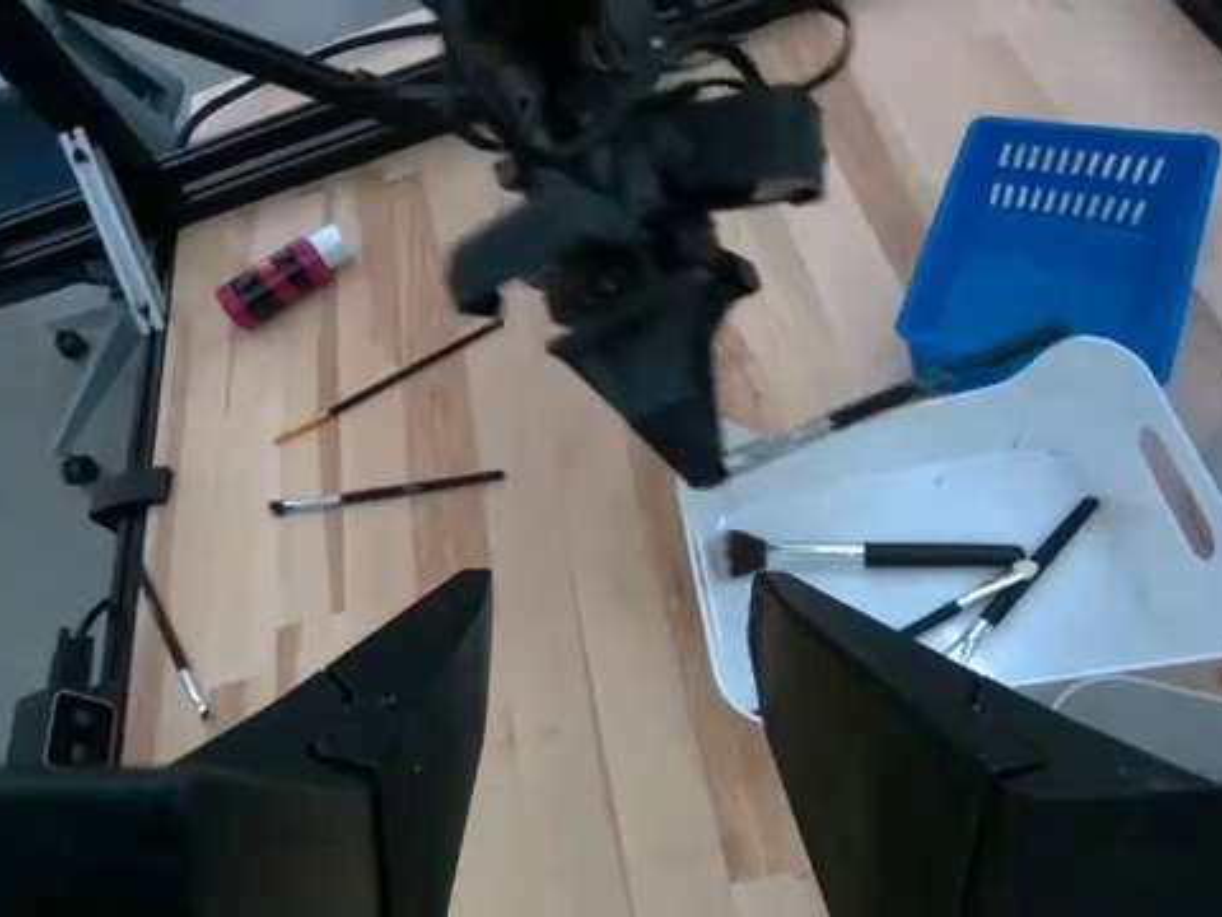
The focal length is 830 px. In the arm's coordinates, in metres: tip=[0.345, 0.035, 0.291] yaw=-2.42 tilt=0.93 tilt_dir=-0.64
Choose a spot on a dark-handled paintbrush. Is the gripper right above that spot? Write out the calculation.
Dark-handled paintbrush: at (808, 556)
Spot straight below the gripper: (754, 854)
Error right in the picture ≈ 0.043 m
Error up in the picture ≈ 0.130 m
Picture right, in the arm's axes = (cos(yaw), sin(yaw)) = (cos(-2.42), sin(-2.42)) = (-0.751, -0.661)
Picture up, in the arm's axes = (-sin(yaw), cos(yaw)) = (0.661, -0.751)
Move = error right × picture right + error up × picture up = 0.043 × (-0.751, -0.661) + 0.130 × (0.661, -0.751) = (0.054, -0.126) m
New position = tip + move = (0.345, 0.035) + (0.054, -0.126) = (0.399, -0.091) m
Length of the move = √(0.054² + (-0.126)²) = 0.137 m
Lined up (within 0.02 m)? 0.137 ≥ 0.02, so no
